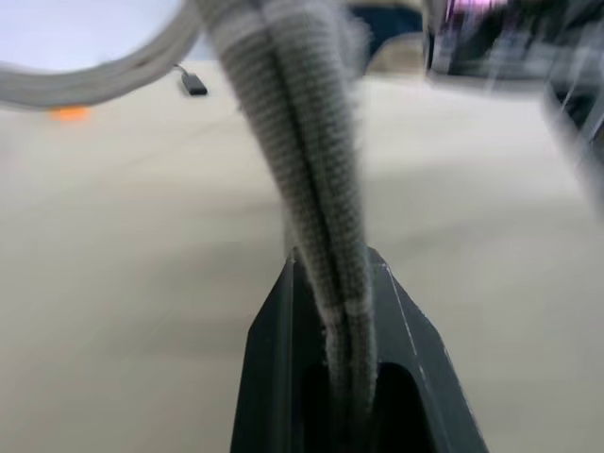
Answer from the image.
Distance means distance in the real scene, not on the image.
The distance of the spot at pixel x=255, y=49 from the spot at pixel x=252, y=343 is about 2 inches.
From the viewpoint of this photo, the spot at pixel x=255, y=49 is 2 inches away.
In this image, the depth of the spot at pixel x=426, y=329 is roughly 3 inches.
